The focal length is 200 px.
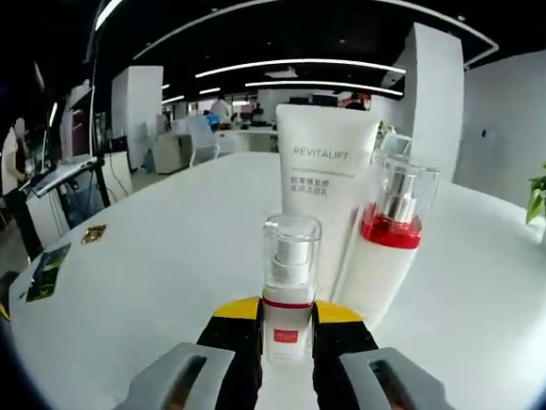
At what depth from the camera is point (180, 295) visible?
20.0 centimetres

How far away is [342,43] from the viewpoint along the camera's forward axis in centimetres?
283.0

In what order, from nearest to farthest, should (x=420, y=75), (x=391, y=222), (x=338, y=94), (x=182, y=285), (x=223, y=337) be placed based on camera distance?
1. (x=223, y=337)
2. (x=391, y=222)
3. (x=182, y=285)
4. (x=420, y=75)
5. (x=338, y=94)

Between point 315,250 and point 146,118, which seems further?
point 146,118

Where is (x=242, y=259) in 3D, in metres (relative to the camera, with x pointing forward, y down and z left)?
(0.266, 0.074, 0.042)

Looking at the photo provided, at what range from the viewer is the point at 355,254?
0.366ft

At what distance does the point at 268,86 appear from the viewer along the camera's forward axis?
4.81 meters

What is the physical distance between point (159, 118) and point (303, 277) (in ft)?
13.54

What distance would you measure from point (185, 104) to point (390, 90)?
18.299ft

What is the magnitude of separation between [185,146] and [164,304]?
3727mm

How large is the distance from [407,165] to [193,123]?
2.28 metres

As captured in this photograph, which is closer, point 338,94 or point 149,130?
point 149,130

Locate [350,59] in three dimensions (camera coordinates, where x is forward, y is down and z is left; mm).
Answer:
(3490, -3435, -1721)

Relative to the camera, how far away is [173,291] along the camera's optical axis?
0.20 m

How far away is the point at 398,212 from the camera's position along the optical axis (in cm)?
9.3

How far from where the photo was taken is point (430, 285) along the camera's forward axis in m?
0.19

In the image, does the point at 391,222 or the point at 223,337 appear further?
the point at 391,222

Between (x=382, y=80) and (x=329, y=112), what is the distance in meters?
5.89

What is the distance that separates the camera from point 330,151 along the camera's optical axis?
102 mm

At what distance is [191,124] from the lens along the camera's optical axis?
193.6cm

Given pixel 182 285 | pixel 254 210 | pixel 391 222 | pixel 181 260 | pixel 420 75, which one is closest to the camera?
pixel 391 222

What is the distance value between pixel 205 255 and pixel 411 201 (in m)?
0.26

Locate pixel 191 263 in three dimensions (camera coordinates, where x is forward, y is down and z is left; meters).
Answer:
(0.253, 0.081, 0.115)
